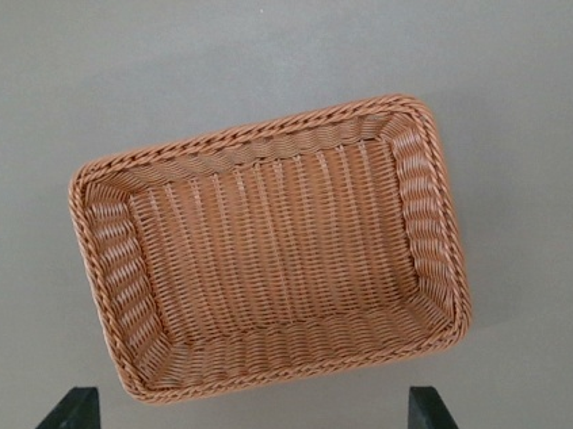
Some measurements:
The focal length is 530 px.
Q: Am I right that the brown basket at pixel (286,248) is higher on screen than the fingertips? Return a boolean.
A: True
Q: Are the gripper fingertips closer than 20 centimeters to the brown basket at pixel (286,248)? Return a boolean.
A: False
